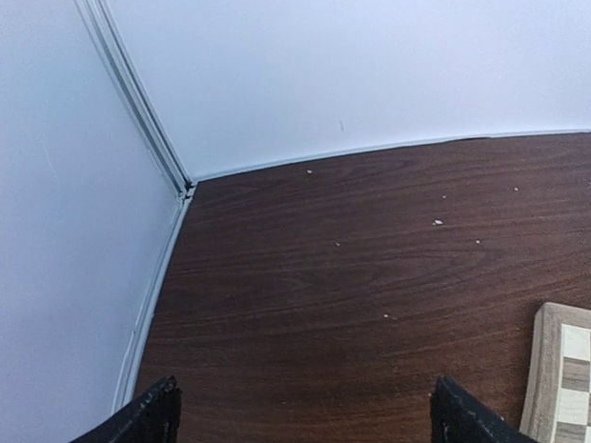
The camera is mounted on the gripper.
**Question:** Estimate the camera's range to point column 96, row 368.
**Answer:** 30.2 cm.

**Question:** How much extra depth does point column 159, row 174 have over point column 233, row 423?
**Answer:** 28.1 cm.

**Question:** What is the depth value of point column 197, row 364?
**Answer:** 30.3 cm.

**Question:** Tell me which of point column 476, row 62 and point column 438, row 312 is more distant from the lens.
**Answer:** Point column 476, row 62.

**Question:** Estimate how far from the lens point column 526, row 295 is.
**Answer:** 26.6 cm.

